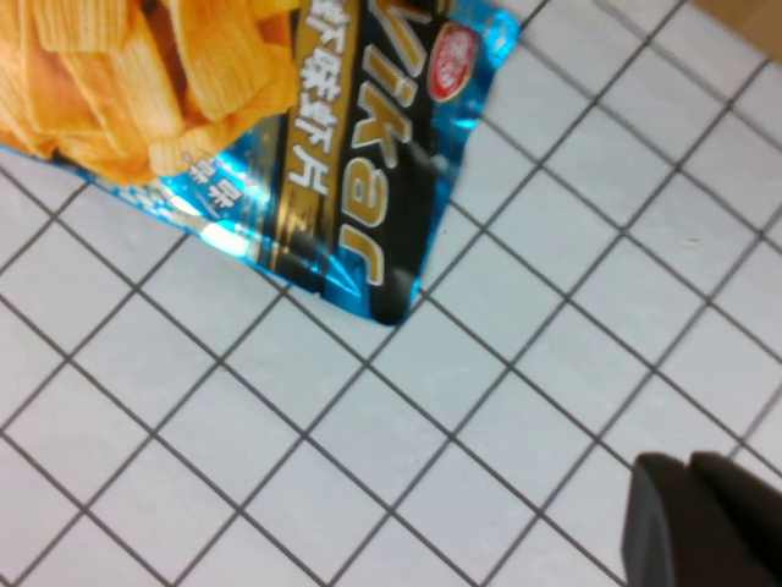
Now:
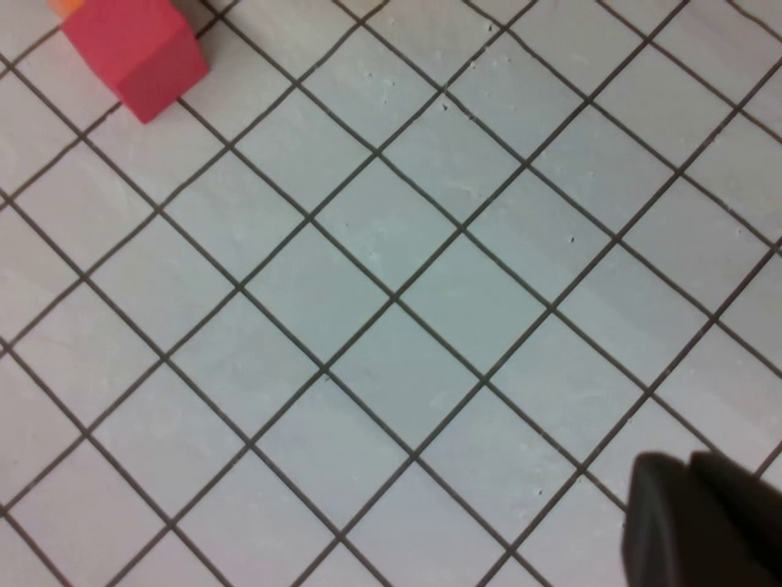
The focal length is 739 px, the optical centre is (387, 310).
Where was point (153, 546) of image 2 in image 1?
[70, 529]
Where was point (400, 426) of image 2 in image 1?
[291, 409]
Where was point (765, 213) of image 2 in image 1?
[614, 199]
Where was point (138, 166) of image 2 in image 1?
[31, 175]
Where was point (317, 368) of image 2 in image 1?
[213, 361]
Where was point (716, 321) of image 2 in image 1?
[570, 299]
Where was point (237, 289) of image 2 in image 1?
[134, 290]
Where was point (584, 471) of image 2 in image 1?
[455, 439]
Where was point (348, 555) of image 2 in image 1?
[249, 526]
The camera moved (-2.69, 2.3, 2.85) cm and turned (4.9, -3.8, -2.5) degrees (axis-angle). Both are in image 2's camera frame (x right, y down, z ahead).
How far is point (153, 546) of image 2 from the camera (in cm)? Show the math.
In image 1: (70, 529)
Lens distortion: small
Without the rotation = (70, 529) rotated by (-4.9, 3.8, 2.5) degrees = (108, 580)
Shift in x = 108 − 153 = -45 px
Pixels from centre = 108 − 387 = -279 px
Depth = (focal length × move right − pixels from centre × move ahead) ÷ shift = (739 × (-2.69) − (-279) × 2.85) ÷ (-45) = (-1987.91 − (-795.15)) ÷ (-45) = -1192.76 ÷ (-45) = 26.5 cm
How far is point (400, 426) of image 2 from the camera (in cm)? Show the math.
In image 1: (291, 409)
Lens distortion: small
Without the rotation = (291, 409) rotated by (-4.9, 3.8, 2.5) degrees = (334, 470)
Shift in x = 334 − 400 = -66 px
Pixels from centre = 334 − 387 = -53 px
Depth = (focal length × move right − pixels from centre × move ahead) ÷ shift = (739 × (-2.69) − (-53) × 2.85) ÷ (-66) = (-1987.91 − (-151.05)) ÷ (-66) = -1836.86 ÷ (-66) = 27.8 cm
